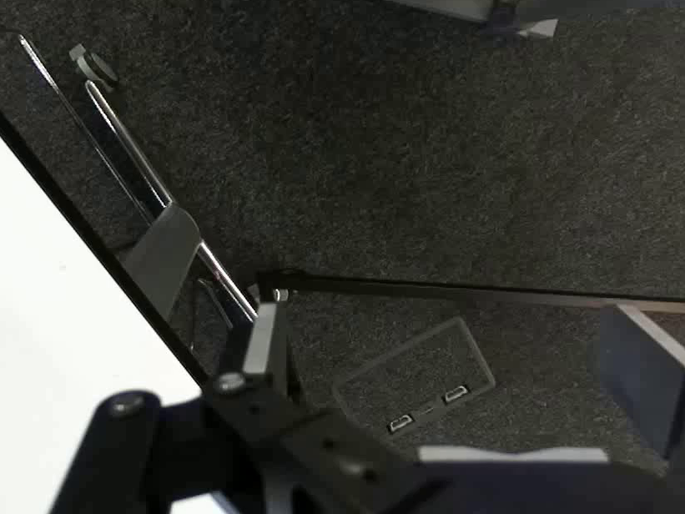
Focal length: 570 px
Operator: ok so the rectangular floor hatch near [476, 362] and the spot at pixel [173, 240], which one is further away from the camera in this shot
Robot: The rectangular floor hatch near [476, 362].
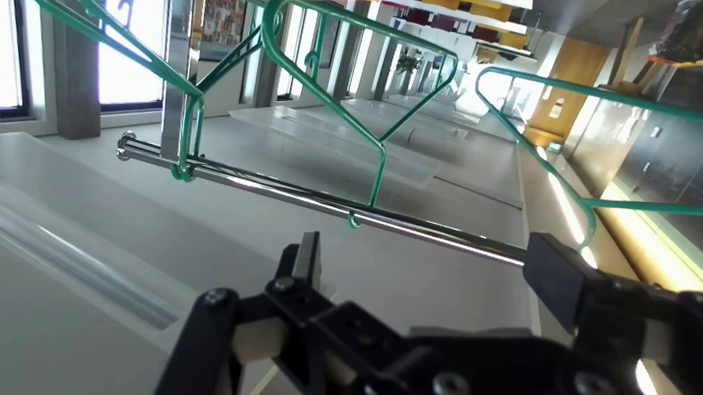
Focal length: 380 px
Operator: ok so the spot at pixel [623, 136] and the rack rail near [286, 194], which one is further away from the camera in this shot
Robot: The spot at pixel [623, 136].
